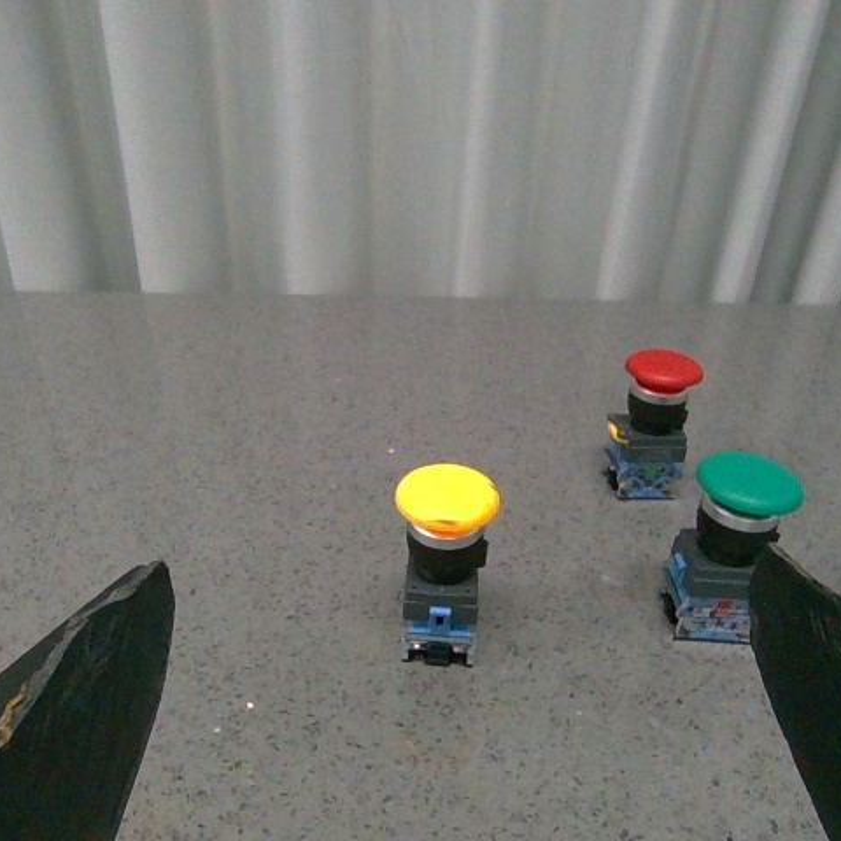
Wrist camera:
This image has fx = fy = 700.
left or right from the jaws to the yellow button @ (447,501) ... Right
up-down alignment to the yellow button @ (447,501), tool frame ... Down by 8 cm
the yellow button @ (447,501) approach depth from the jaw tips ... 13 cm
